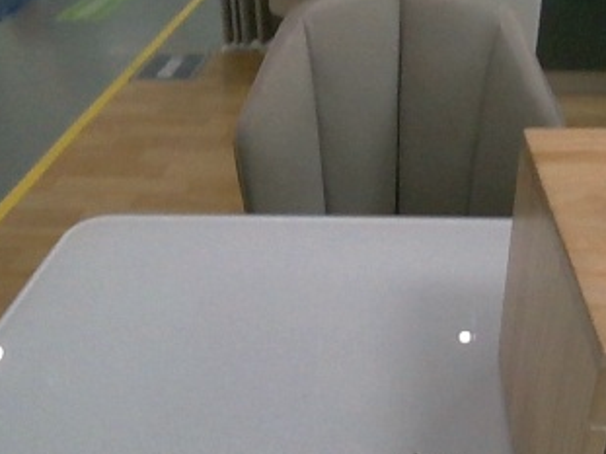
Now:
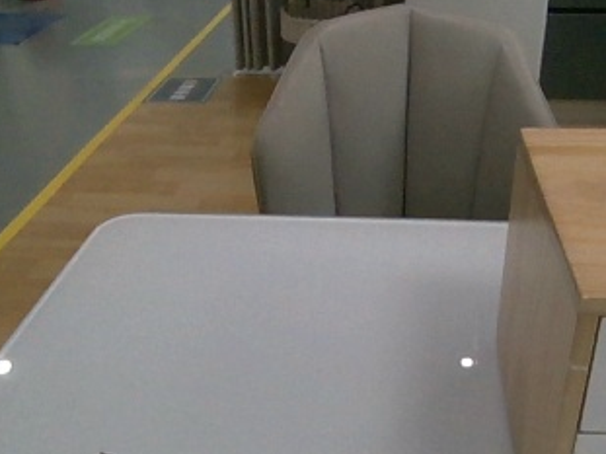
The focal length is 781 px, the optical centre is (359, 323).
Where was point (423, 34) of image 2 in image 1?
[415, 12]
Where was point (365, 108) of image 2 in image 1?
[354, 92]
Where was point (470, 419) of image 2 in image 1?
[471, 450]
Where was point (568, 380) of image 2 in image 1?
[585, 442]
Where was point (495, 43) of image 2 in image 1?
[493, 21]
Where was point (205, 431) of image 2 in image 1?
out of view
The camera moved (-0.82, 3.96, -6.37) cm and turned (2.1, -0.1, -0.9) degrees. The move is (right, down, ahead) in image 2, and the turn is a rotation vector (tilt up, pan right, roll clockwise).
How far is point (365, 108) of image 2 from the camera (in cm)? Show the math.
In image 1: (354, 92)
Lens distortion: small
Without the rotation = (354, 92) rotated by (-2.1, 0.1, 0.9) degrees = (359, 123)
Shift in y = 123 − 108 = 15 px
Pixels from centre = 123 − 323 = -200 px
Depth = (focal length × move down − pixels from centre × move ahead) ÷ shift = (781 × 3.96 − (-200) × (-6.37)) ÷ 15 = (3092.76 − 1274) ÷ 15 = 1818.76 ÷ 15 = 121.3 cm
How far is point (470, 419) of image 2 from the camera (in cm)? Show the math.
In image 1: (471, 450)
Lens distortion: small
Without the rotation = (471, 450) rotated by (-2.1, 0.1, 0.9) degrees = (471, 481)
Shift in y = 481 − 419 = 62 px
Pixels from centre = 481 − 323 = 158 px
Depth = (focal length × move down − pixels from centre × move ahead) ÷ shift = (781 × 3.96 − 158 × (-6.37)) ÷ 62 = (3092.76 − (-1006.46)) ÷ 62 = 4099.22 ÷ 62 = 66.1 cm
